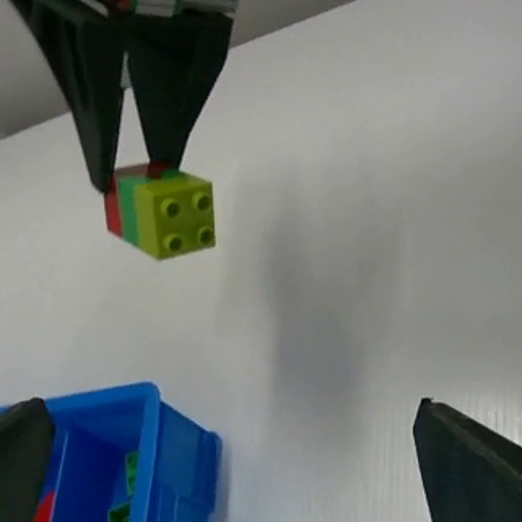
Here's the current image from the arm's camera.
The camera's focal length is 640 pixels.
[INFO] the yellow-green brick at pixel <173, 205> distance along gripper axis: 14.7 centimetres
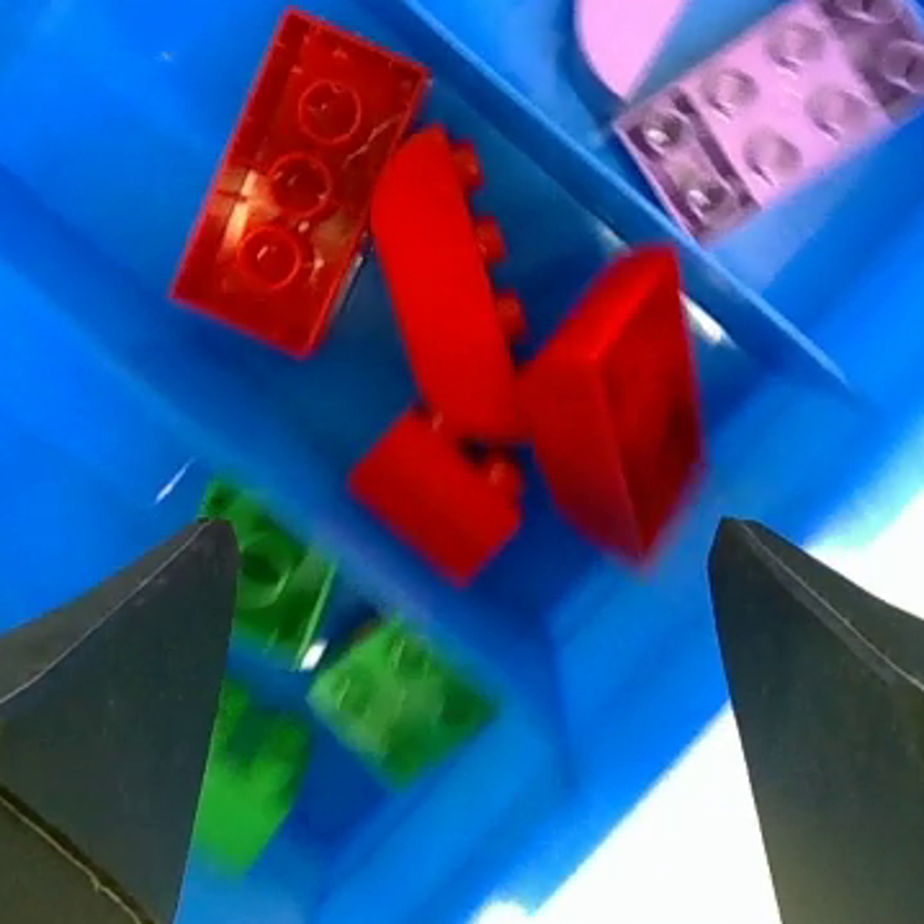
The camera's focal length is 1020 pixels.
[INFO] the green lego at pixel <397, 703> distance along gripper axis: 1.3 centimetres
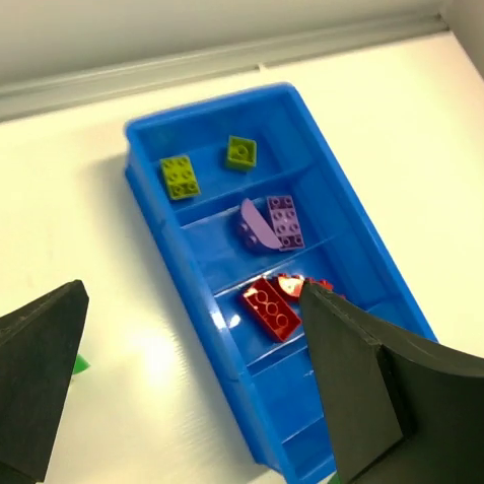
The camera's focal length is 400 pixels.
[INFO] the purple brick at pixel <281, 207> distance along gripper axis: 24.0 centimetres
